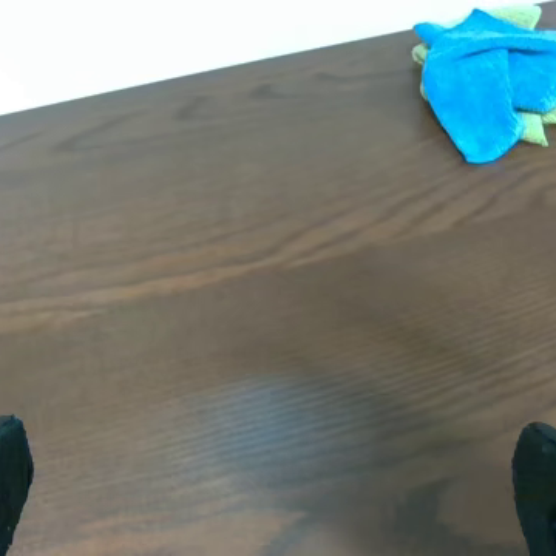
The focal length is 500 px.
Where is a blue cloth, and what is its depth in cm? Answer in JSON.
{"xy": [505, 68], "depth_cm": 45.8}
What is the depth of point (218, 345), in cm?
35.3
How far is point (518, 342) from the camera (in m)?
0.33
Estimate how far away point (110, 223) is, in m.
0.45
